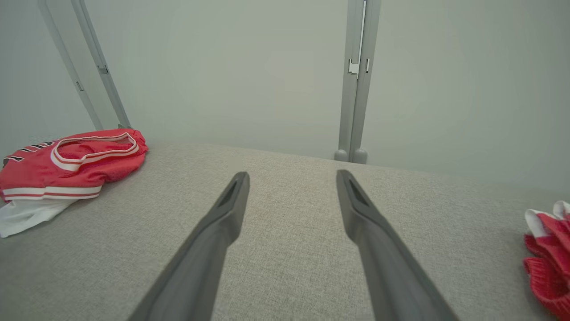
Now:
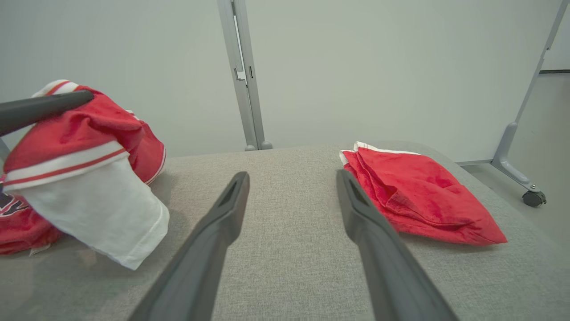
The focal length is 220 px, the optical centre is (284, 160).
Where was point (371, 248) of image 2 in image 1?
on the gripper
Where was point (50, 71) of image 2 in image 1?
[165, 42]
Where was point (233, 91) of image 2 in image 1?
[339, 86]
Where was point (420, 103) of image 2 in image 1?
out of view
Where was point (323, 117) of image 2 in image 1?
[446, 135]
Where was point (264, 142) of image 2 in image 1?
[359, 150]
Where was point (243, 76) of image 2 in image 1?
[356, 70]
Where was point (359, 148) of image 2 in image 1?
[566, 216]
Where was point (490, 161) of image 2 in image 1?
out of view
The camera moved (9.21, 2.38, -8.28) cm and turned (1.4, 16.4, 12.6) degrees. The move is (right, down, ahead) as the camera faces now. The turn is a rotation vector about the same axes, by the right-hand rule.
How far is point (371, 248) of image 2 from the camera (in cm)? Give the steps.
Match in image 1: it moves with the camera, so can't triangulate
Depth by eye ~ 7.0 cm
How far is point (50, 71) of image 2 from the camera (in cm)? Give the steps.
Match in image 1: (165, 42)
Lens distortion: too large to triangulate
Depth by eye ~ 63.6 cm
